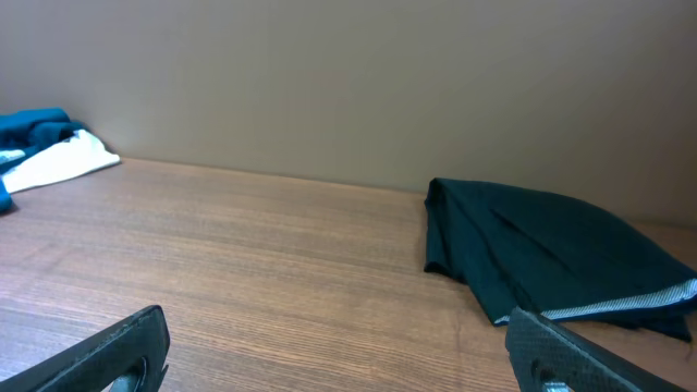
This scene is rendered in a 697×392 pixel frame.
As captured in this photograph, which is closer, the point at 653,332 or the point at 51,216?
the point at 653,332

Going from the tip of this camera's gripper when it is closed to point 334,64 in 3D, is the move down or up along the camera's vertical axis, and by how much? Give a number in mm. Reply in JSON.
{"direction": "up", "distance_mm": 237}

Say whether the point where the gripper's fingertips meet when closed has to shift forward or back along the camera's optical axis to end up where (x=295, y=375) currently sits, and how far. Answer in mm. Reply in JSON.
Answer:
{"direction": "forward", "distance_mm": 193}

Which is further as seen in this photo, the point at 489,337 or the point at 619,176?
the point at 619,176

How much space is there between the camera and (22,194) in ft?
1.76

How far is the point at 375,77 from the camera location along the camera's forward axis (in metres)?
0.55

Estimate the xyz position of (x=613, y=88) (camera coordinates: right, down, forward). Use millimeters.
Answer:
(381, -151, 495)

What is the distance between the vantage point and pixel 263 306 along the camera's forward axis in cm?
35.6

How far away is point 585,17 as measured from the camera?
1.508 ft

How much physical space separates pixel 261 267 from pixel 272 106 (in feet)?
0.98

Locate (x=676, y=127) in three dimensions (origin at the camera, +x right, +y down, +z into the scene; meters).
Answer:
(0.481, -0.097, 0.507)

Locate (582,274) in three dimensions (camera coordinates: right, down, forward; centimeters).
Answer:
(26.0, 8.8, 38.4)

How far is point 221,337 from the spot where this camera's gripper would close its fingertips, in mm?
267

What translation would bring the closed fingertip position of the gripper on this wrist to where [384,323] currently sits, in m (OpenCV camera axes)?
(0.039, 0.091, 0.249)

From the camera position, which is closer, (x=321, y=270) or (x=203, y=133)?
(x=321, y=270)

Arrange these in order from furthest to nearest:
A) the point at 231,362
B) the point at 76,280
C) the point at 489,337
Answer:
the point at 76,280 > the point at 489,337 > the point at 231,362

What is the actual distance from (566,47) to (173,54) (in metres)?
0.60

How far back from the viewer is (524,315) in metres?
0.09

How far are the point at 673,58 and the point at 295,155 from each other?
56.2 centimetres

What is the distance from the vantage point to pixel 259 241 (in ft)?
1.51

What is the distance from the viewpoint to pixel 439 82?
0.53m

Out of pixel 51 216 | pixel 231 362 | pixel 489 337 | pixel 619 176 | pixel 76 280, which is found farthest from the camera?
pixel 619 176

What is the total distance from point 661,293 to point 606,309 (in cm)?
6.9

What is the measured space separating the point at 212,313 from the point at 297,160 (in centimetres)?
34.5

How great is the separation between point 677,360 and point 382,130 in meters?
0.44

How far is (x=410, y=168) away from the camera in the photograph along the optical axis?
1.996 feet

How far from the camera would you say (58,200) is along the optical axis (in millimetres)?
525
